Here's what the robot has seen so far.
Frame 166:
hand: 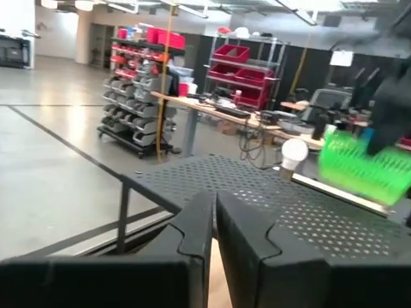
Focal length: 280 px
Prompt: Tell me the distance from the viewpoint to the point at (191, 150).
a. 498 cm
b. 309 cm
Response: b

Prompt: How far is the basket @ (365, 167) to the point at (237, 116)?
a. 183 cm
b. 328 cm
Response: a

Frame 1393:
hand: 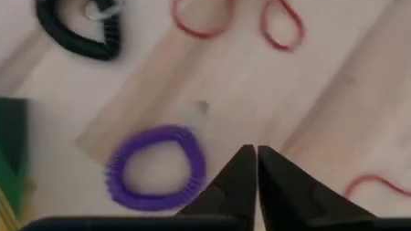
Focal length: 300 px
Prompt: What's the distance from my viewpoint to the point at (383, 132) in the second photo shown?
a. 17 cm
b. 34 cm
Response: a

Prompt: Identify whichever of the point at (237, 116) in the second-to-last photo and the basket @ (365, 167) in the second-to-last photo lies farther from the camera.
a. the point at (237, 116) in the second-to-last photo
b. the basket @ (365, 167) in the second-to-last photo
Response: a

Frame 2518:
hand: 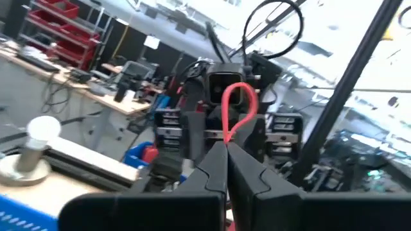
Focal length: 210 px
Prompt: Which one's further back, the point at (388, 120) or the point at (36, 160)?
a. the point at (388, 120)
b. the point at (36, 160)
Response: a

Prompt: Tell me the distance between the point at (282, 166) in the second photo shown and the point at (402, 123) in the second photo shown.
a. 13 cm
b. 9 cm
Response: a

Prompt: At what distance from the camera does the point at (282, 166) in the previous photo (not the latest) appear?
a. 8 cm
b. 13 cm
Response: a

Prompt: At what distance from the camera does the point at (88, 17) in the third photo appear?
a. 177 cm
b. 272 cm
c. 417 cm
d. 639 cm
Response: c

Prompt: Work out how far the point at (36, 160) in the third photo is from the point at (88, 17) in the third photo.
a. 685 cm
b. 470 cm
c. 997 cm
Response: b

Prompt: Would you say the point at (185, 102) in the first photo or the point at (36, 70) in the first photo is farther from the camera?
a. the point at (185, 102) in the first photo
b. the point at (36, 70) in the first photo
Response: b

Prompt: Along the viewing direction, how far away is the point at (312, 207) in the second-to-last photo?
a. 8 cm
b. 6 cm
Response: b

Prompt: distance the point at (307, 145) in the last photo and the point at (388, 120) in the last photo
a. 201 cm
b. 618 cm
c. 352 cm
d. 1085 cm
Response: c

